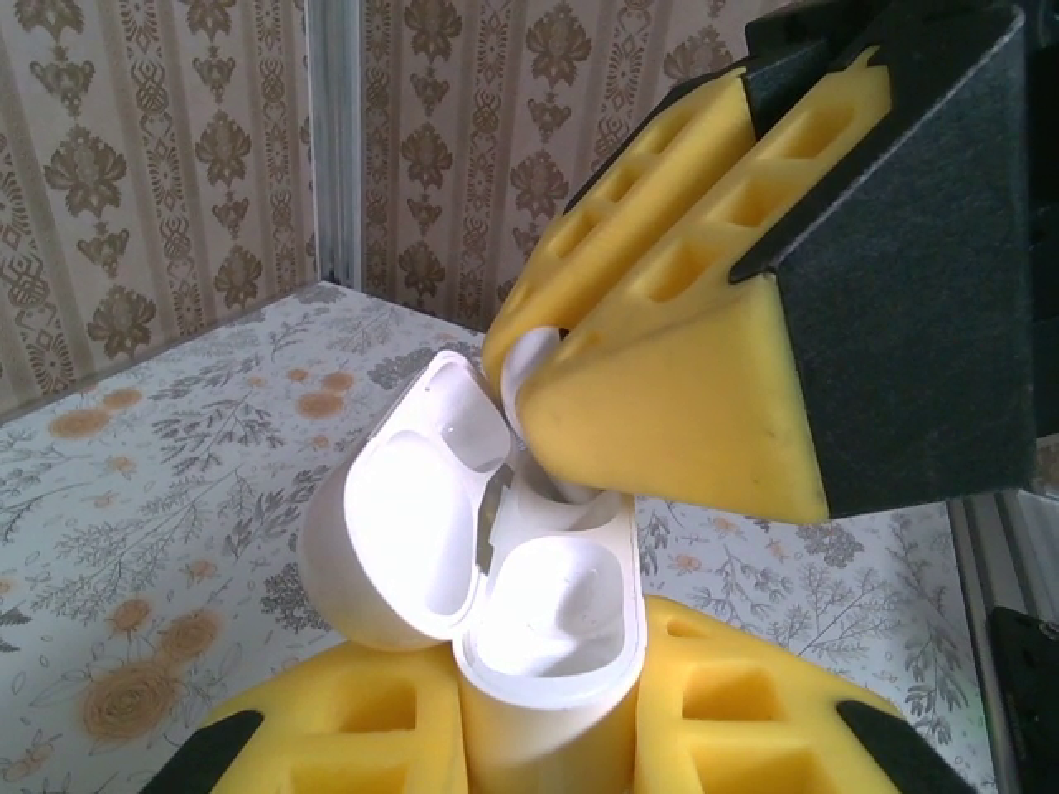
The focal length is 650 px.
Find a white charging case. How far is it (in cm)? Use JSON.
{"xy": [541, 621], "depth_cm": 7.5}
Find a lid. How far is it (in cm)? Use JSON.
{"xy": [427, 462], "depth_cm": 8.2}
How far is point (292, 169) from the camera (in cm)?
73.4
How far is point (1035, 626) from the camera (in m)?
0.44
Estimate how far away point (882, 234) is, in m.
0.07
